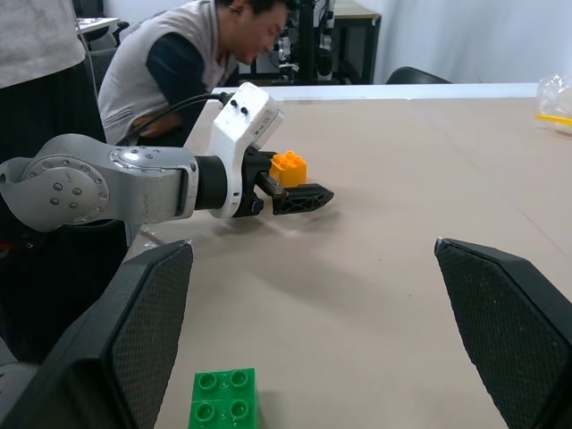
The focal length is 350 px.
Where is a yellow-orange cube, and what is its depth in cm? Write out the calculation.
Pixel: (289, 170)
Endpoints: (288, 151), (288, 187)
Apparent size = 187 - 151 = 36 px
Real size ≈ 3.5 cm
Depth = focal length × real size / apparent size = 350 × 3.5 / 36 = 34.0 cm
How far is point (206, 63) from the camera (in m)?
0.916
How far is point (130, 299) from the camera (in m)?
0.065
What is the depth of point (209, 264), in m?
0.301
